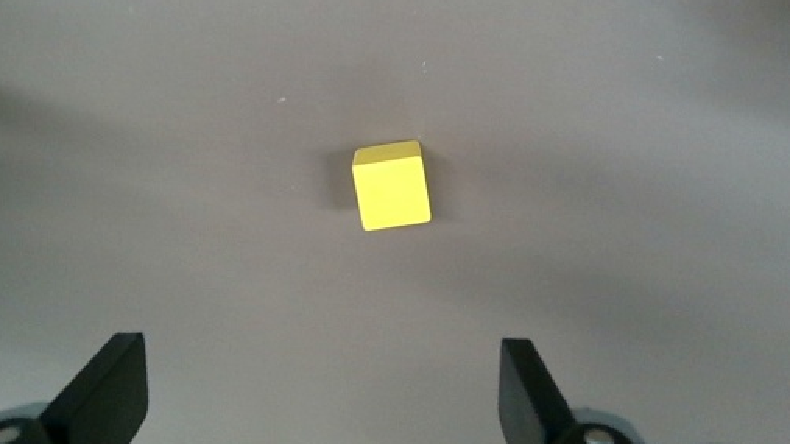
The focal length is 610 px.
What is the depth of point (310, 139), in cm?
47.1
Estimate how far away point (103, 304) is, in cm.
51.3
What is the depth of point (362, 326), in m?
0.51
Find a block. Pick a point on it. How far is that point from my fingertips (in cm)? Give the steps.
Where the fingertips would meet: pixel (328, 352), depth ~ 16.4 cm
Block: pixel (391, 187), depth ~ 42.8 cm
Forward = object depth - fingertip depth = 42.8 - 16.4 = 26.4 cm
Right of the fingertips ~ 2.7 cm
Down from the fingertips ~ -2.1 cm
Total distance = sqrt(forward**2 + right**2 + down**2) = sqrt(26.4**2 + 2.7**2 + (-2.1)**2) = 26.6 cm
